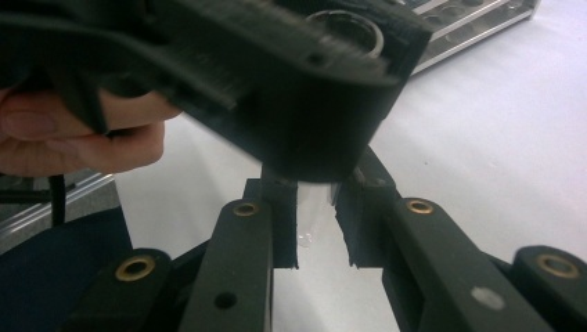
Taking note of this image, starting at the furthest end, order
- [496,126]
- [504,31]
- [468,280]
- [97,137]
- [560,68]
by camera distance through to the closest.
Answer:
[504,31] → [560,68] → [496,126] → [97,137] → [468,280]

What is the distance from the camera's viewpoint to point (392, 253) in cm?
8.8

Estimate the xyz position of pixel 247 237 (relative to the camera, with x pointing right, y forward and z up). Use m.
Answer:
(-0.011, 0.073, -0.017)

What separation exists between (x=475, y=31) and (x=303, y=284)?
10.93 inches

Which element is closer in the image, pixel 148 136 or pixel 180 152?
pixel 148 136

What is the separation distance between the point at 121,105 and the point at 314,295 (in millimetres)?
142

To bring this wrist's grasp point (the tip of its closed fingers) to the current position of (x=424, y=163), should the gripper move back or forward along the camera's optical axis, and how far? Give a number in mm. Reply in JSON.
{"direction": "forward", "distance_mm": 109}

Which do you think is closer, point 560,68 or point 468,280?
point 468,280

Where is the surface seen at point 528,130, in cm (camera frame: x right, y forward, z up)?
(17.7, 22.5, 2.6)

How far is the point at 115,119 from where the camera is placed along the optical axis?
0.10 meters

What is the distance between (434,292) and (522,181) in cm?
18.7

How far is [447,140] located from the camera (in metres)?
0.23

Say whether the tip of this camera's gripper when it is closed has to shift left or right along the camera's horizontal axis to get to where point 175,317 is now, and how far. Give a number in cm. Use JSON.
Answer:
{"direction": "left", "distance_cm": 3.5}

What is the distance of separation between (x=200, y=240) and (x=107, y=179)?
1336mm

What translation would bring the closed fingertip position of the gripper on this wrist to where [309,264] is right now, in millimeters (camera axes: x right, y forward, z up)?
(1, 76, -56)

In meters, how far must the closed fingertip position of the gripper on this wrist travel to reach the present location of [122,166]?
0.08

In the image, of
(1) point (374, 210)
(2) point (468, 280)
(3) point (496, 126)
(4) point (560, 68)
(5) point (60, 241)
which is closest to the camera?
(2) point (468, 280)

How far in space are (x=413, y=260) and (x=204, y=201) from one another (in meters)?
0.19

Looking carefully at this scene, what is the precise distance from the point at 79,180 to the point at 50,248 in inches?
50.57

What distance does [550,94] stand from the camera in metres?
0.24

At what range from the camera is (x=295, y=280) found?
0.18m

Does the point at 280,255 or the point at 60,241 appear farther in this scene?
the point at 60,241

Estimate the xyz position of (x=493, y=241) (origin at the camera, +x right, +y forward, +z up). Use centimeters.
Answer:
(12.0, 17.9, -4.5)

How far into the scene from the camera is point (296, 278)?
184mm

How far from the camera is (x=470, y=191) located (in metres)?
0.20

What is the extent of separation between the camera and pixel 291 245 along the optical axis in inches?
3.66

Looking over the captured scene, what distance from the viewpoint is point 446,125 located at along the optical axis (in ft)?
0.79
